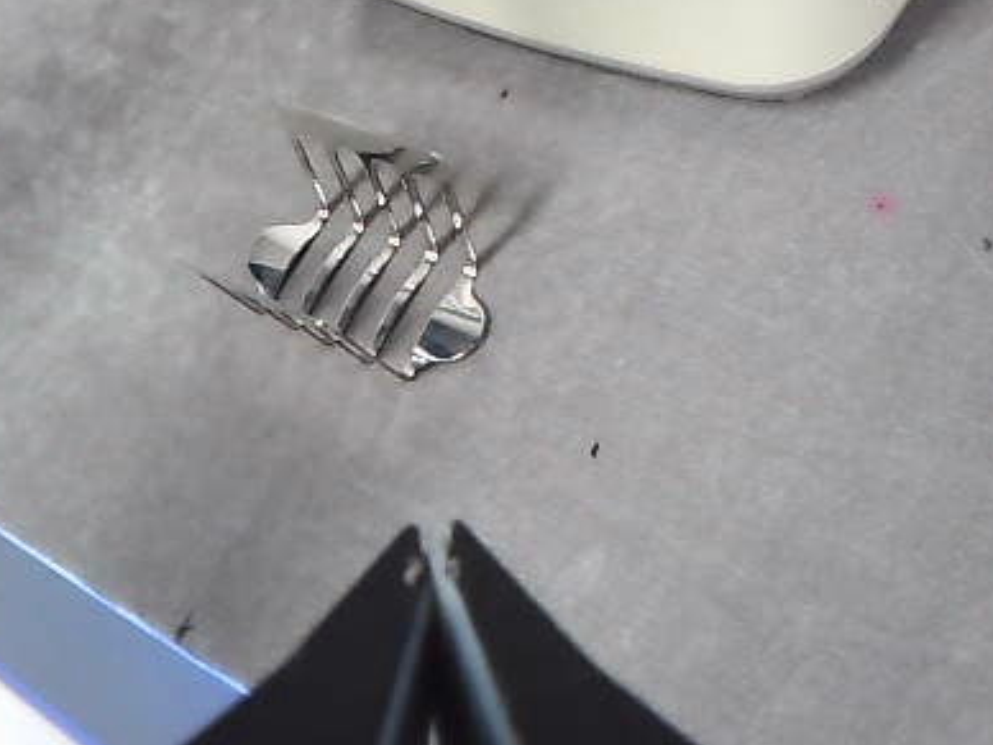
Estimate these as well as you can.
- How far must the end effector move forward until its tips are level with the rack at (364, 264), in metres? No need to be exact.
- 0.34 metres.
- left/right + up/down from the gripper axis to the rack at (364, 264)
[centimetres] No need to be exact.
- Left: 3 centimetres, down: 7 centimetres.
